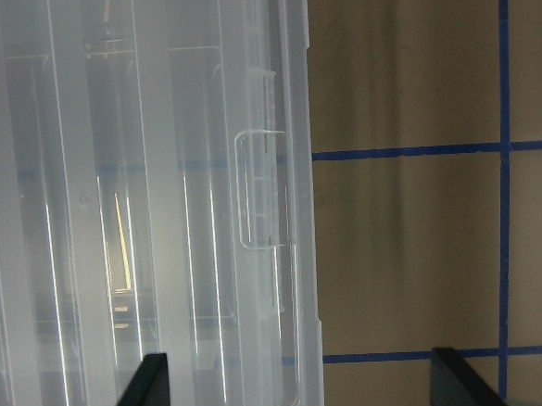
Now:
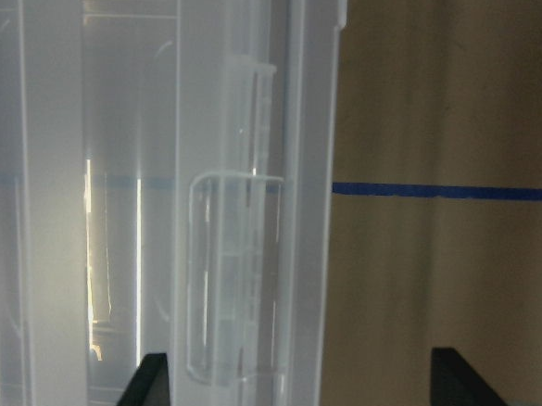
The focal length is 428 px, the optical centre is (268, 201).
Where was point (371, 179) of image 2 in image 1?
[351, 147]
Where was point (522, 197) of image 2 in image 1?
[462, 151]
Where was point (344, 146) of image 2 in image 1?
[329, 126]
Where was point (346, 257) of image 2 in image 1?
[339, 206]
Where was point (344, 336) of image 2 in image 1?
[342, 264]
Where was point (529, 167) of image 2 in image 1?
[464, 128]
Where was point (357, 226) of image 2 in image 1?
[344, 183]
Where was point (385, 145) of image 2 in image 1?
[359, 122]
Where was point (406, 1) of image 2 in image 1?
[363, 20]
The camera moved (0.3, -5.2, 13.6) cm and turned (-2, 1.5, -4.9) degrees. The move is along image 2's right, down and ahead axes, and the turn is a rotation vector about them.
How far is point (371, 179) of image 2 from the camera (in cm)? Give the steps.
Match in image 1: (351, 147)
Lens distortion: small
Corrected for the turn = (351, 147) rotated by (2, -1.5, 4.9) degrees = (345, 139)
Parallax in y = 139 − 179 = -40 px
Pixels from centre = 139 − 201 = -62 px
Depth = (focal length × move down − pixels from centre × move ahead) ÷ parallax = (428 × (-5.2) − (-62) × 13.6) ÷ (-40) = (-2225.6 − (-843.2)) ÷ (-40) = -1382.4 ÷ (-40) = 34.6 cm
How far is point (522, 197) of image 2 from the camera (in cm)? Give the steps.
Match in image 1: (462, 151)
Lens distortion: small
Corrected for the turn = (462, 151) rotated by (2, -1.5, 4.9) degrees = (454, 153)
Parallax in x = 454 − 522 = -68 px
Pixels from centre = 454 − 268 = 186 px
Depth = (focal length × move right − pixels from centre × move ahead) ÷ parallax = (428 × 0.3 − 186 × 13.6) ÷ (-68) = (128.4 − 2529.6) ÷ (-68) = -2401.2 ÷ (-68) = 35.3 cm
